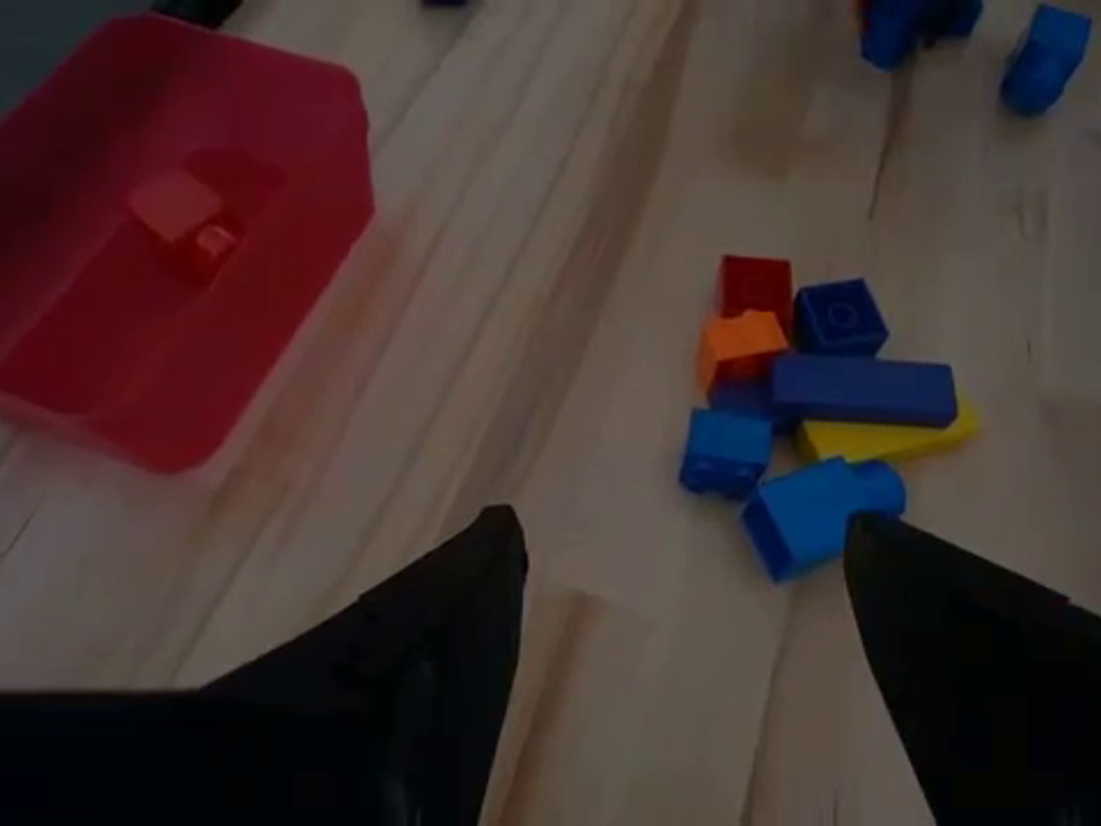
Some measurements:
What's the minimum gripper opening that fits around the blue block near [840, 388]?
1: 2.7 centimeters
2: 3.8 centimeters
1
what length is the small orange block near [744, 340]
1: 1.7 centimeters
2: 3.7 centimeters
2
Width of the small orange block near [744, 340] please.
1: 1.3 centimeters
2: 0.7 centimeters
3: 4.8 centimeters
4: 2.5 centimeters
4
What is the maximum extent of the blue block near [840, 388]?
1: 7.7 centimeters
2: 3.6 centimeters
1
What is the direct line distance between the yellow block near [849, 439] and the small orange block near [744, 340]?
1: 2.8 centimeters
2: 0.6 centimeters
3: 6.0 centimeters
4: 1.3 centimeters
3
